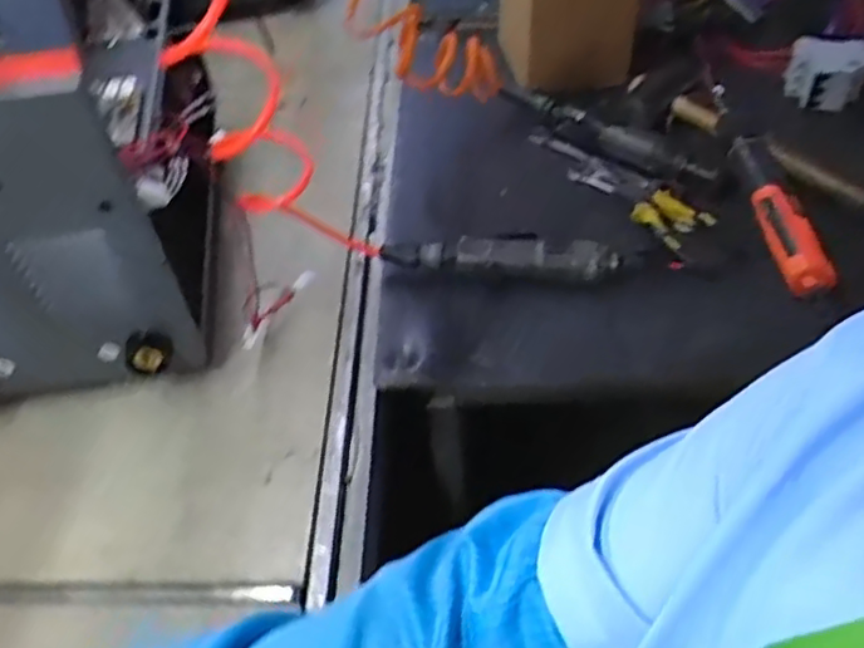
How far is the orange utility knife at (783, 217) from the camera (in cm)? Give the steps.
Opposite edges: (735, 137), (818, 292)
Real size across the view ≈ 16.4 cm
Apparent size = sqrt((818 - 735)^2 + (292 - 137)^2) = 176 px
Focal length ≈ 780 px
Distance from the camera = focal length * real size / apparent size = 780 * 16.4 / 176 = 72.7 cm
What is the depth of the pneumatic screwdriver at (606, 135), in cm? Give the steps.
Opposite edges: (500, 95), (719, 177)
Real size across the view ≈ 25.4 cm
Apparent size = sqrt((719 - 500)^2 + (177 - 95)^2) = 234 px
Distance from the camera = focal length * real size / apparent size = 780 * 25.4 / 234 = 84.7 cm
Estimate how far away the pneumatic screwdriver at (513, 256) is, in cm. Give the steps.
Opposite edges: (379, 249), (643, 265)
Real size across the view ≈ 25.4 cm
Apparent size = sqrt((643 - 379)^2 + (265 - 249)^2) = 264 px
Distance from the camera = focal length * real size / apparent size = 780 * 25.4 / 264 = 75.0 cm
